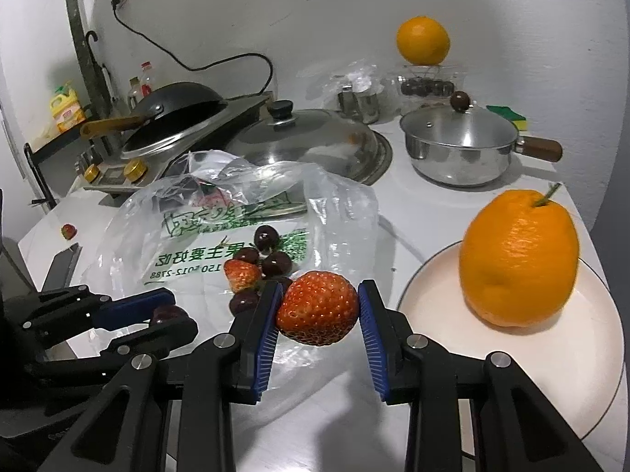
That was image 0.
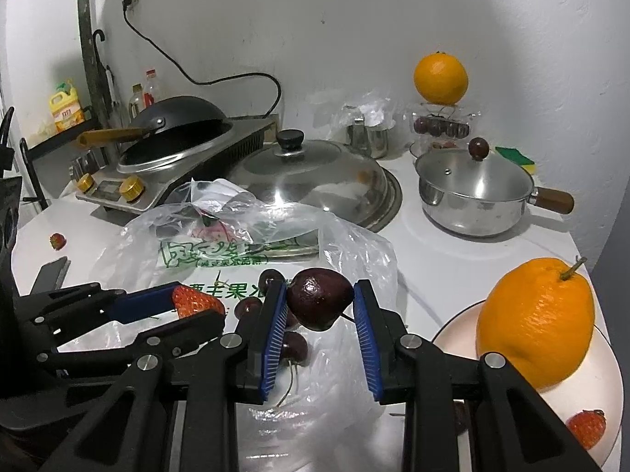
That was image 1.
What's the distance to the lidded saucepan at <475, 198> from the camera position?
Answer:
27.7 cm.
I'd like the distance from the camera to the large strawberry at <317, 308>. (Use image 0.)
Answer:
10.1 cm.
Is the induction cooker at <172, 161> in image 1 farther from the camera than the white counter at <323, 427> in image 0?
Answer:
Yes.
